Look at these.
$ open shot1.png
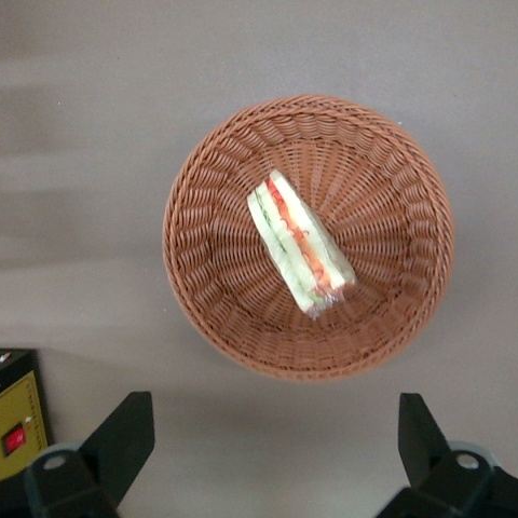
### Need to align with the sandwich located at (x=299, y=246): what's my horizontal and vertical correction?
Right: 4 millimeters / up: 32 millimeters

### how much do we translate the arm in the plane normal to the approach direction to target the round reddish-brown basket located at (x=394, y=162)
Right: 97 millimeters / up: 110 millimeters

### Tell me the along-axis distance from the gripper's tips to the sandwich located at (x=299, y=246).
222 millimeters

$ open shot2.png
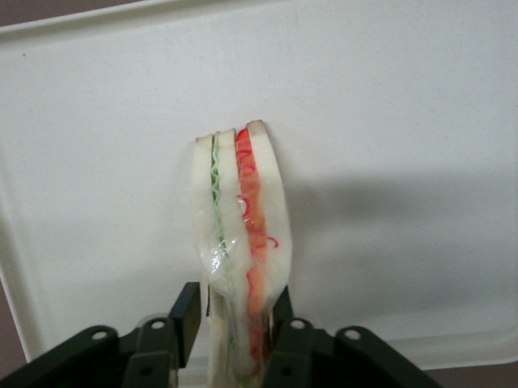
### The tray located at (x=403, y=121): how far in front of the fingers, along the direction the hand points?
53 millimeters

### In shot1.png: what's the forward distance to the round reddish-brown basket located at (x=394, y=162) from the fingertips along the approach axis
274 millimeters

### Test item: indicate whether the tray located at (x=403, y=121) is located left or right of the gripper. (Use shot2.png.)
Right

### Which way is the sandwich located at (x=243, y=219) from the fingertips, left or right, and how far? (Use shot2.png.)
Right: 3 millimeters

